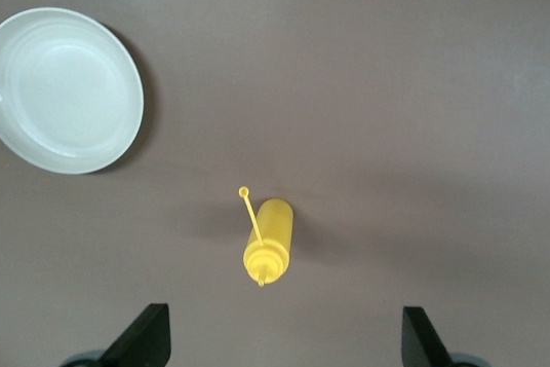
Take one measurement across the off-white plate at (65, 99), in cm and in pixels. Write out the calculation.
Real span ≈ 19.9 cm
Opposite edges: (64, 9), (64, 173)
Span in the image = 173 − 9 = 164 px
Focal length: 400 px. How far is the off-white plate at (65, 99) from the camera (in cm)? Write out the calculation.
Distance = focal length × real span / span in the image = 400 × 19.9 / 164 = 48.5 cm
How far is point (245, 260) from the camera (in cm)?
41.0
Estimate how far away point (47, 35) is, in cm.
47.7
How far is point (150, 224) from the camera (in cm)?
55.1
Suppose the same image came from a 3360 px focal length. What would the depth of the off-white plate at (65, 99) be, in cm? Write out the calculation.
Distance = focal length × real span / span in the image = 3360 × 19.9 / 164 = 407.7 cm
